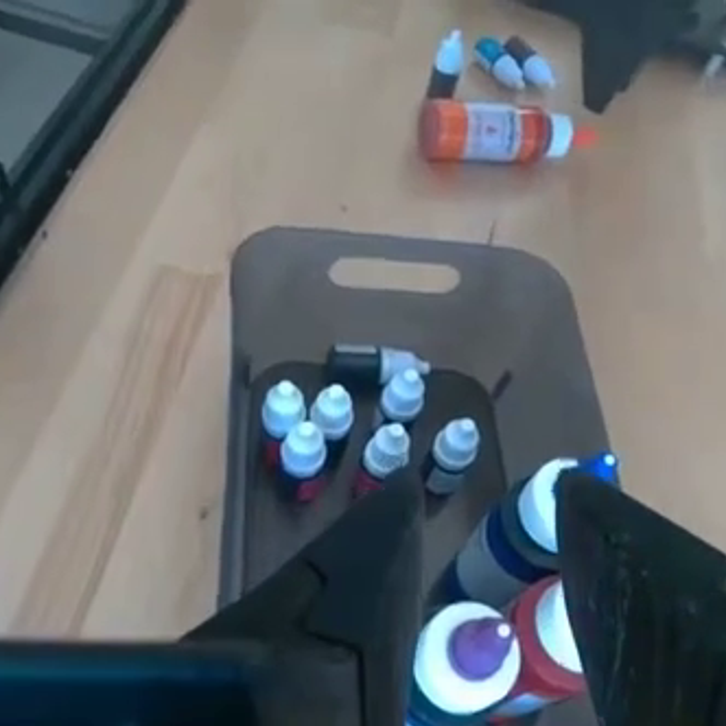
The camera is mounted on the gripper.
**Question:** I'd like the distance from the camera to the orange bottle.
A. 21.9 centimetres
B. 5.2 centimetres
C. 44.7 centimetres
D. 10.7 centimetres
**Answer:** C

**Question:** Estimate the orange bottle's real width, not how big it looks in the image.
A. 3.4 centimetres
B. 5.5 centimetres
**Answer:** A

